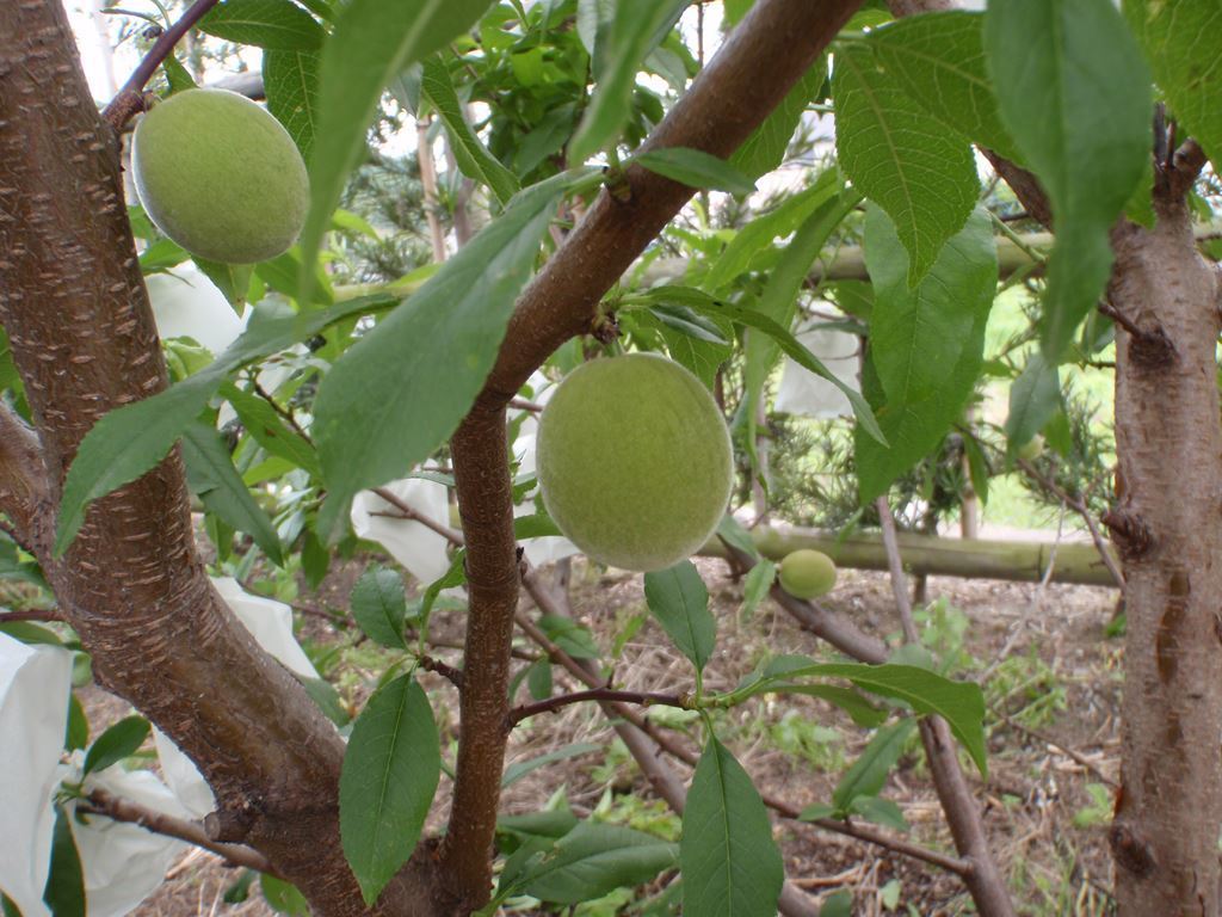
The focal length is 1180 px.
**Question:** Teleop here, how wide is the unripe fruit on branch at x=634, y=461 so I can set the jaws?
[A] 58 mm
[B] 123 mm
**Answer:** [A] 58 mm

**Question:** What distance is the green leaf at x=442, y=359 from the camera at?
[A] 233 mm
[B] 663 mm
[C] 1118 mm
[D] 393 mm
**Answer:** [A] 233 mm

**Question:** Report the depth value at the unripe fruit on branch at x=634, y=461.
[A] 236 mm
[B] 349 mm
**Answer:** [B] 349 mm

